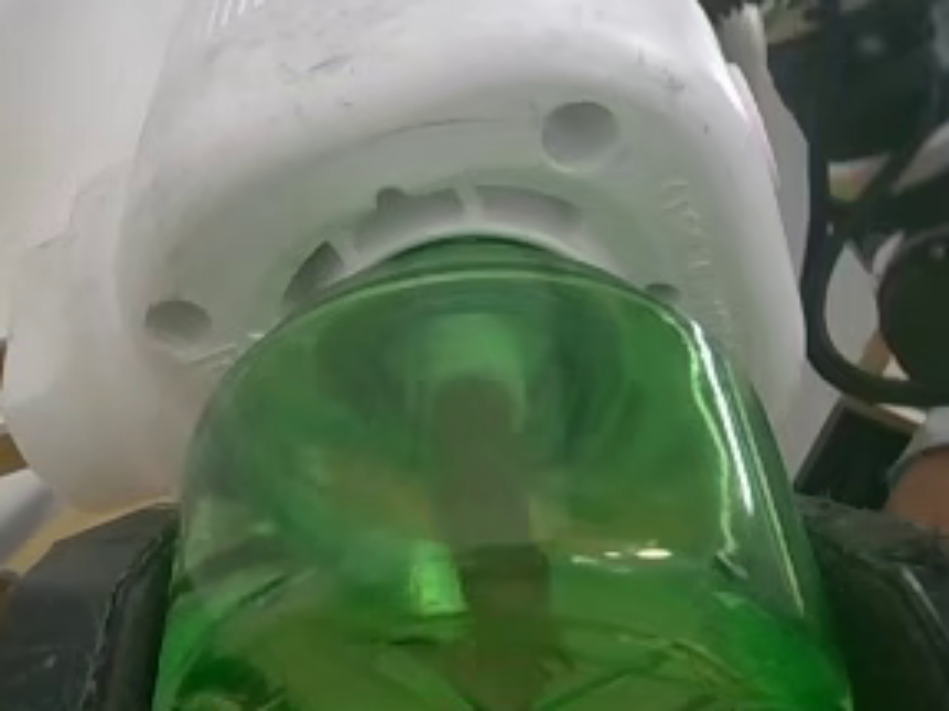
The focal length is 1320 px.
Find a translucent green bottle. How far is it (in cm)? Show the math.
Position in the image: (497, 679)
Edge pixels: (160, 688), (793, 507)
Apparent size = √((793 − 160)² + (688 − 507)²) = 658 px
True size ≈ 3.8 cm
Distance from the camera = focal length × true size ÷ apparent size = 1320 × 3.8 ÷ 658 = 7.6 cm
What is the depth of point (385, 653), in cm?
7.3
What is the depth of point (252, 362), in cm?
8.8
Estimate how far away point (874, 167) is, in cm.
32.9
